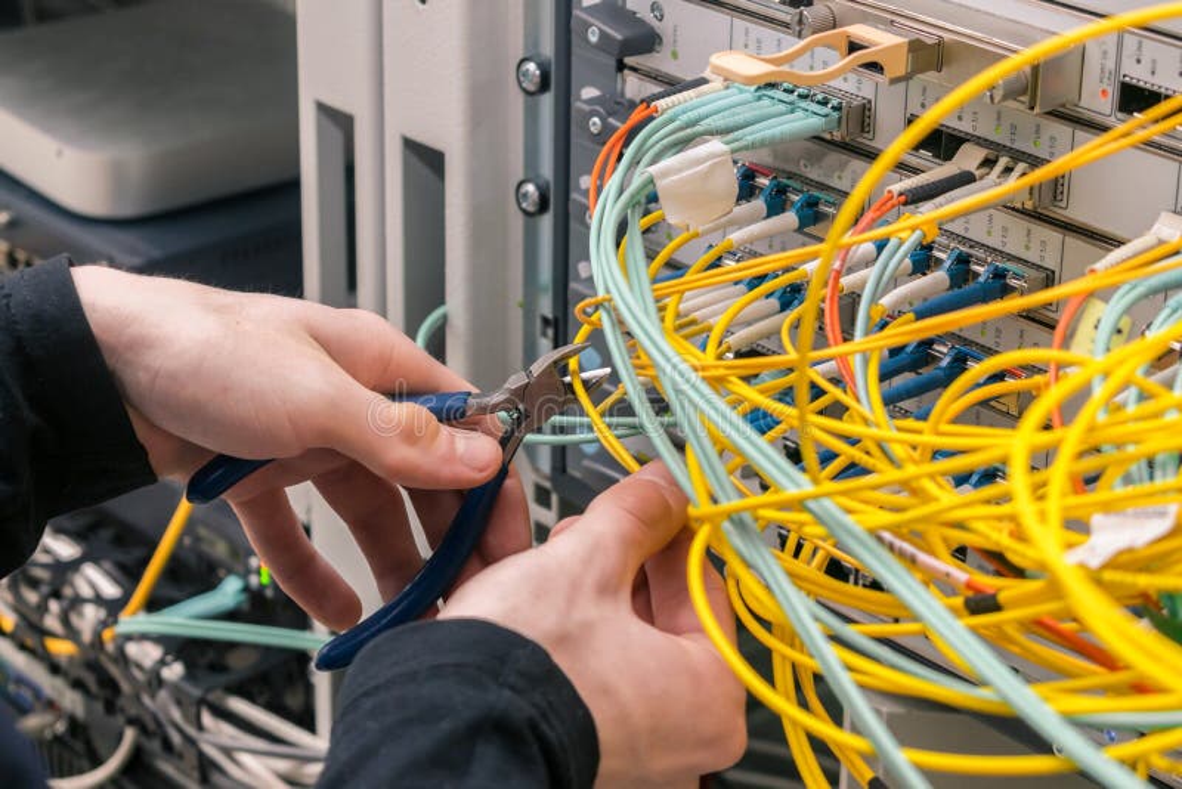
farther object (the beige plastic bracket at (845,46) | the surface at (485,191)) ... the surface at (485,191)
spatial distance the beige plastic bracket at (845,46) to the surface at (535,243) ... 22.3 centimetres
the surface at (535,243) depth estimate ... 104.0 centimetres
